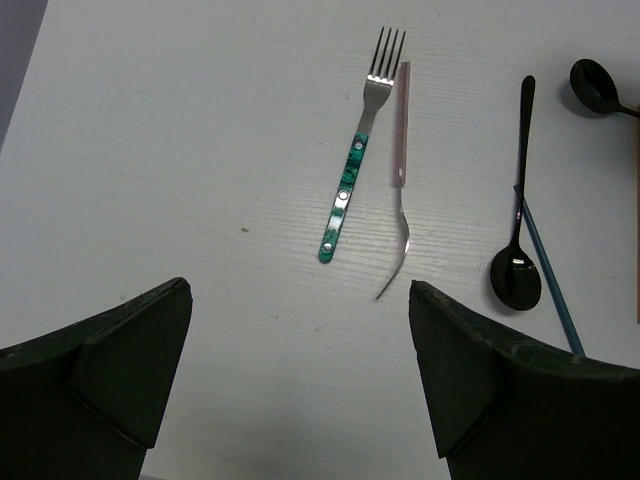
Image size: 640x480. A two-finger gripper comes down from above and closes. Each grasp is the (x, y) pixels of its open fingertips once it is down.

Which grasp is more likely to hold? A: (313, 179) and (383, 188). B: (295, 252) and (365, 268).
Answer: A

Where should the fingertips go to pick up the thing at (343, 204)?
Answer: [[326, 184], [365, 195]]

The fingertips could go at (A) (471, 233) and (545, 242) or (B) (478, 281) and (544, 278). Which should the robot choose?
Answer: B

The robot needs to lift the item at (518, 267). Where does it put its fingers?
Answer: [[474, 277], [549, 277]]

